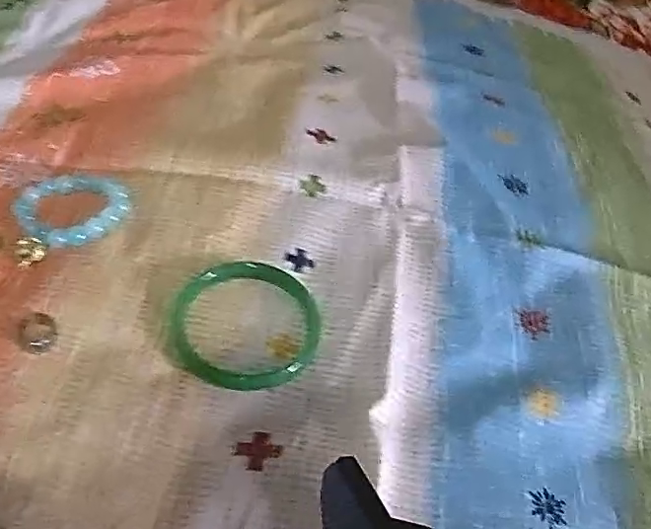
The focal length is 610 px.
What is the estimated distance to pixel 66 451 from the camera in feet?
0.77

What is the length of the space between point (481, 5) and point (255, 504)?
2.116 feet

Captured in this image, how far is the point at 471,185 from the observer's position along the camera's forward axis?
0.41 m

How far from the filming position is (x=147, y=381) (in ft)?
0.88

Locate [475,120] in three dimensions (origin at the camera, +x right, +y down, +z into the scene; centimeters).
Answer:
(12.5, -11.4, 47.0)

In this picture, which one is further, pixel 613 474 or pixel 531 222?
pixel 531 222

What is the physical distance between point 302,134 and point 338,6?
25.8cm

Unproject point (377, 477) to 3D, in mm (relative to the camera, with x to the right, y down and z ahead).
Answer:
(25, 90, 251)

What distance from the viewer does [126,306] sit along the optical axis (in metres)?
0.30

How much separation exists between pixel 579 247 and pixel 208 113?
0.28 meters

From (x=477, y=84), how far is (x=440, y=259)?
0.24 m

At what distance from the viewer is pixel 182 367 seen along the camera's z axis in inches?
10.92

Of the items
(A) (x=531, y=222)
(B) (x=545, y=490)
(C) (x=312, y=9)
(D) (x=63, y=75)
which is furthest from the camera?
(C) (x=312, y=9)

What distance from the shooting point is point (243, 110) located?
433mm

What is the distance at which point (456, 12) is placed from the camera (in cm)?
64.3

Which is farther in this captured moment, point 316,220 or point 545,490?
point 316,220

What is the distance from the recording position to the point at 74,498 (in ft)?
0.72

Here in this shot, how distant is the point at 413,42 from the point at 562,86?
6.21 inches

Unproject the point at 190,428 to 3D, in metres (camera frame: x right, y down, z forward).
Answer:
(-0.058, 0.073, 0.257)

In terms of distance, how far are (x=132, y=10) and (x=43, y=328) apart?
0.39 meters

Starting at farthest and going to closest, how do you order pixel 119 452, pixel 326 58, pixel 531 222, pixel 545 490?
pixel 326 58
pixel 531 222
pixel 545 490
pixel 119 452

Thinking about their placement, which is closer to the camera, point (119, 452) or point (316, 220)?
point (119, 452)

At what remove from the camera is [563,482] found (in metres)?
0.27
